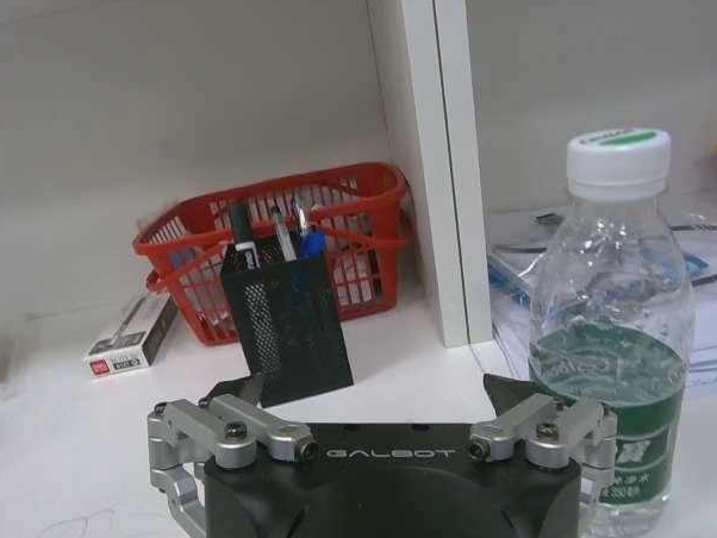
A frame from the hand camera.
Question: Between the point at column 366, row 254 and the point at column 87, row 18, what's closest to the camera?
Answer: point at column 366, row 254

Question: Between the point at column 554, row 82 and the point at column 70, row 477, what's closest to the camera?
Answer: point at column 70, row 477

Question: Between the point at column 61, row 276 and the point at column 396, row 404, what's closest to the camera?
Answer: point at column 396, row 404

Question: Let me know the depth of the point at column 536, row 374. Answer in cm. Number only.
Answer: 20.3

